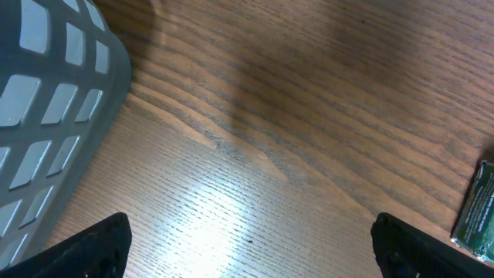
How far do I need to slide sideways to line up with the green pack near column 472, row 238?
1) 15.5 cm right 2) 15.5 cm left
1
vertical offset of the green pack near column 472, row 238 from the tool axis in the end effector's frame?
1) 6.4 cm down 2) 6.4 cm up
1
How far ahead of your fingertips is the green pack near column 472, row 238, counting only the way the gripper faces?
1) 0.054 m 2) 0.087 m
1
